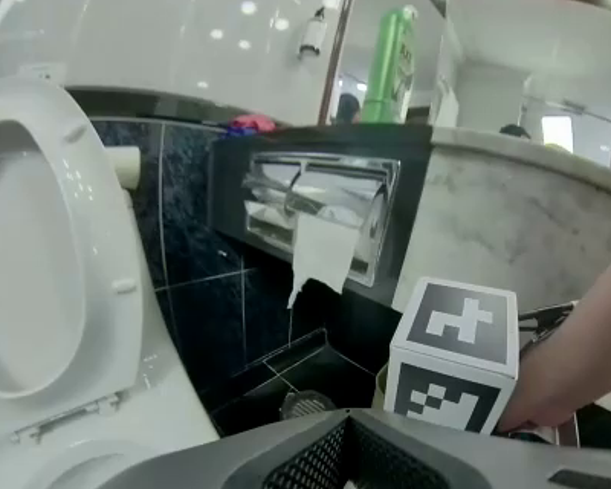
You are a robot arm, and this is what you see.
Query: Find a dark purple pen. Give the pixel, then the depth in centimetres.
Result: I don't see any dark purple pen in this image.
